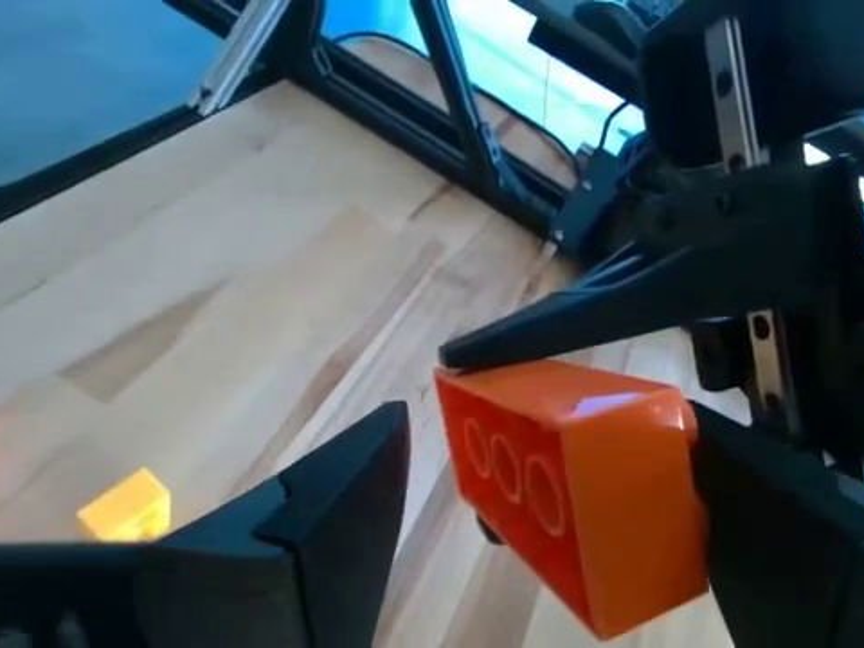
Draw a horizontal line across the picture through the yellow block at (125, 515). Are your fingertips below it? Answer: No
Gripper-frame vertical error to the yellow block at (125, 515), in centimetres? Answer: Down by 11.7 cm
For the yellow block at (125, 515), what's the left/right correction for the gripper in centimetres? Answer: Left by 17.6 cm
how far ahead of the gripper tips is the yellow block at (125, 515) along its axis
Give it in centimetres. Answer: 11.9 cm
